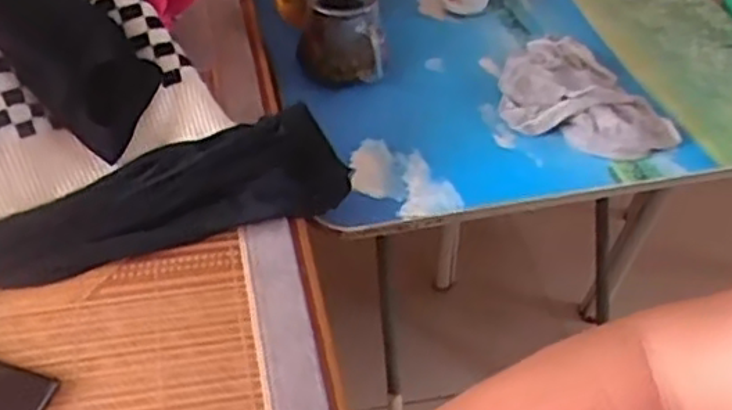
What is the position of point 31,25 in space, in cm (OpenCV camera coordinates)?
(-26.0, -13.9, 61.1)

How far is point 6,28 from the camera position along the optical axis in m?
0.608

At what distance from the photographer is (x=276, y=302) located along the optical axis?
591 millimetres

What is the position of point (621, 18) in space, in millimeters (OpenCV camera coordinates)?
(303, -221, 960)

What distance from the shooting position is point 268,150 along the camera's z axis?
0.667 metres

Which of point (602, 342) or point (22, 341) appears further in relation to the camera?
point (22, 341)

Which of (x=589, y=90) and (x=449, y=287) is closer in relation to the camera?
(x=589, y=90)

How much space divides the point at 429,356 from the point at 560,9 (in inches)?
23.78

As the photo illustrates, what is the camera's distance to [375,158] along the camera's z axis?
2.542ft

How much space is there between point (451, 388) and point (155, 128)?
2.714ft

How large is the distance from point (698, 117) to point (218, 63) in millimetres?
499

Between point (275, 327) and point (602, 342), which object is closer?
point (602, 342)

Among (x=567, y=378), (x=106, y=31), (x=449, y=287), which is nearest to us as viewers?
(x=567, y=378)

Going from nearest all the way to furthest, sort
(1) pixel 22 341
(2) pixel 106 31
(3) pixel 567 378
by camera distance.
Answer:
(3) pixel 567 378
(1) pixel 22 341
(2) pixel 106 31

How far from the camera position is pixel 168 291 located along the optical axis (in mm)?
587

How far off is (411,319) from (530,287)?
20.9 centimetres

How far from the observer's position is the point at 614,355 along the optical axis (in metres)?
0.380

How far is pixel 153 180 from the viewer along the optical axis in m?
0.638

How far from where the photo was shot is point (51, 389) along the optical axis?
20.49 inches

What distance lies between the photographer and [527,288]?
1.321m

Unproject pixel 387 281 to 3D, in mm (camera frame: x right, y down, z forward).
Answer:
(32, 118, 1220)

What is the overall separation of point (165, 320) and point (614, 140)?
18.28 inches

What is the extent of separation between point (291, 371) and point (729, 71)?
2.102 ft
